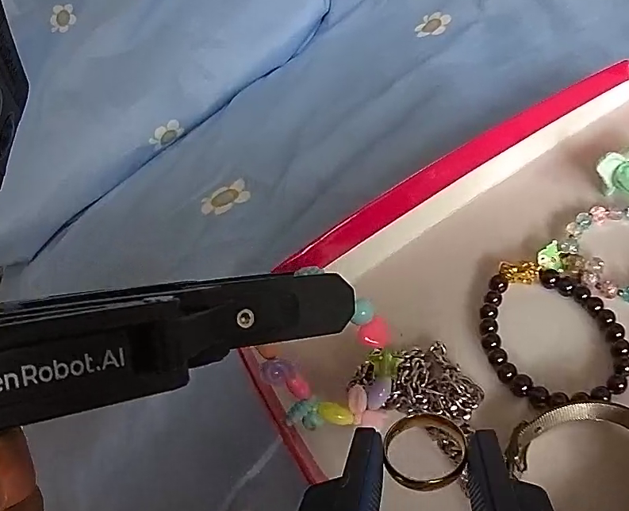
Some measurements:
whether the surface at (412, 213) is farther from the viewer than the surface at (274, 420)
yes
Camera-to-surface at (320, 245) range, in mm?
Approximately 222 mm.
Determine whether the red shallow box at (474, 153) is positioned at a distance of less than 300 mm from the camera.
yes
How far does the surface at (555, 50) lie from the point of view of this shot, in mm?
Looks like 380 mm.
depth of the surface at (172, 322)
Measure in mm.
The camera is 97 mm from the surface at (172, 322).
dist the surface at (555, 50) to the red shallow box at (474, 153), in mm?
Around 241 mm, point to point.
